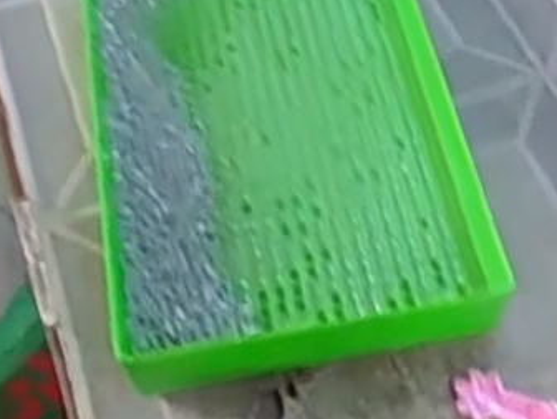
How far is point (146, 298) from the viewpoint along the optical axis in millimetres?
430

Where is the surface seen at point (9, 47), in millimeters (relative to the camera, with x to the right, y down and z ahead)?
(-132, -80, 552)

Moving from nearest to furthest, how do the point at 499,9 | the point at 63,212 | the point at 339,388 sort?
the point at 339,388 → the point at 63,212 → the point at 499,9

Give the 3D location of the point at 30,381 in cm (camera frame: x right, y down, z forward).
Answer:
(-16.4, 11.4, 75.5)

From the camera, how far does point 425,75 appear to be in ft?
1.65

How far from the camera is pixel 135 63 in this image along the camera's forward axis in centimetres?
51.2

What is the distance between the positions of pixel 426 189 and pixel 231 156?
8.4cm

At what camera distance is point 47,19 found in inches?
21.68

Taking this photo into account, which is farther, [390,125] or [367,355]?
[390,125]

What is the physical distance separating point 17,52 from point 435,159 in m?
0.21

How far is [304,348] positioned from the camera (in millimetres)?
408

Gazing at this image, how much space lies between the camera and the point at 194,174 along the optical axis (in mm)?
469

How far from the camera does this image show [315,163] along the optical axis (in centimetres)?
47.3

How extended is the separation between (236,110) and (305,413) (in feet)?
0.46

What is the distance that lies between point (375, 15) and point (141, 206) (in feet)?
0.50

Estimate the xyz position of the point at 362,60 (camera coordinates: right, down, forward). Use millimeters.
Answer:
(38, -69, 508)

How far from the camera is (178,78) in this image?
0.51 meters

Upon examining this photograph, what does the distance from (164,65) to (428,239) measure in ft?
0.49

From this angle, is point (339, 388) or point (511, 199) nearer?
point (339, 388)

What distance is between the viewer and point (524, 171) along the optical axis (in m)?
0.49

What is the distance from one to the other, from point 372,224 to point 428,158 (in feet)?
0.15

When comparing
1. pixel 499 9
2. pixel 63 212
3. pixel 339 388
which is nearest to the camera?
pixel 339 388
